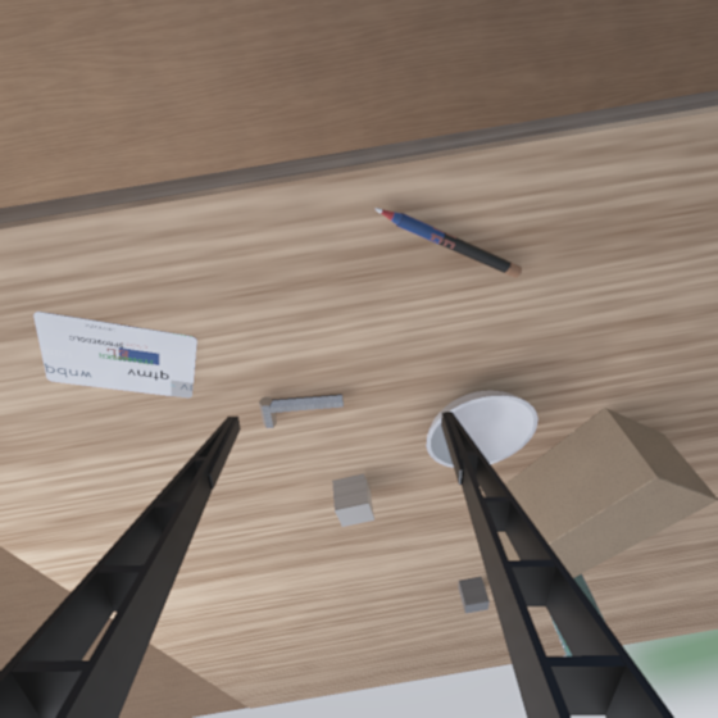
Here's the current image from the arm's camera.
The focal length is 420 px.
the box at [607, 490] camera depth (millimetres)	324
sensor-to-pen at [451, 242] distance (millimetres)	226
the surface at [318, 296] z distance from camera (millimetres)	247
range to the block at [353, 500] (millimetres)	354
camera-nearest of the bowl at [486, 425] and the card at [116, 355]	card
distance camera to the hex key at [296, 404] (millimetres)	294
